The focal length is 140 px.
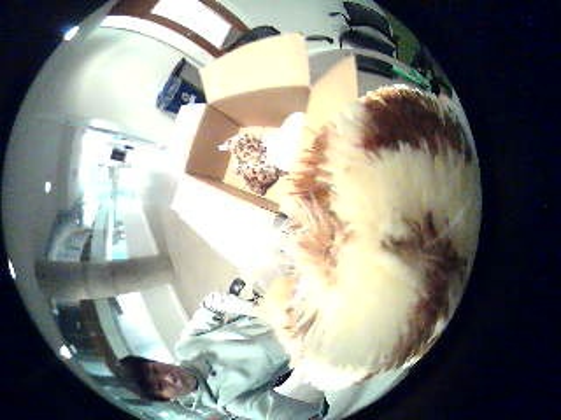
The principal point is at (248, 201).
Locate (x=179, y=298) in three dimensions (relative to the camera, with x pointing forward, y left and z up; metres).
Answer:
(2.110, 1.358, -1.931)

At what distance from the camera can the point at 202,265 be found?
1.757 m

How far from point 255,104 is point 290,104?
0.087 metres

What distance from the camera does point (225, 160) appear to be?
1.460 ft

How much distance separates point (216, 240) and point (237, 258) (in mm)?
57

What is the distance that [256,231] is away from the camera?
200 millimetres

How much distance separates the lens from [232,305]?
19.90 inches

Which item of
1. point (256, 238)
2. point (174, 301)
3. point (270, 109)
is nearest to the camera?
point (256, 238)

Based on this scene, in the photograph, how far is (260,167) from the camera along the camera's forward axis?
12.60 inches

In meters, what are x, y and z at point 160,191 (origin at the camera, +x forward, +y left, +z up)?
(2.553, 1.865, 0.193)

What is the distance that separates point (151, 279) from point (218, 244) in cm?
279.2

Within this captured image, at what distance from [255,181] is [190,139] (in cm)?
21.8

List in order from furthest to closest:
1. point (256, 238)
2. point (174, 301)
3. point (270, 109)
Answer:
point (174, 301), point (270, 109), point (256, 238)

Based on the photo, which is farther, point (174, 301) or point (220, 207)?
point (174, 301)

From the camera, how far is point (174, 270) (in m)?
2.175

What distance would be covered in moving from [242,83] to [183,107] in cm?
23.1

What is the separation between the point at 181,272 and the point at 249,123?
2519 mm

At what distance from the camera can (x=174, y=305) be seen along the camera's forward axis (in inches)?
78.28

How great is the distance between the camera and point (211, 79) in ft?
0.861

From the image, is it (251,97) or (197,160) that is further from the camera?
(197,160)

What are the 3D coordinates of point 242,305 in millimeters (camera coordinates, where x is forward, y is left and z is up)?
(499, 26, -460)

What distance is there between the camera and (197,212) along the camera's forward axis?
29.1 centimetres

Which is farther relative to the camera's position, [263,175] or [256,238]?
[263,175]
